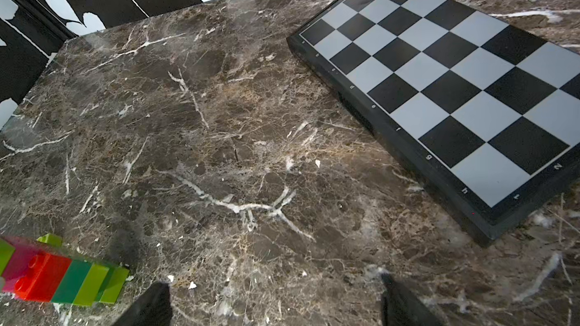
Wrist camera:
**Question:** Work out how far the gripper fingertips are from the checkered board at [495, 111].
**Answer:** The fingertips are 8.5 inches from the checkered board.

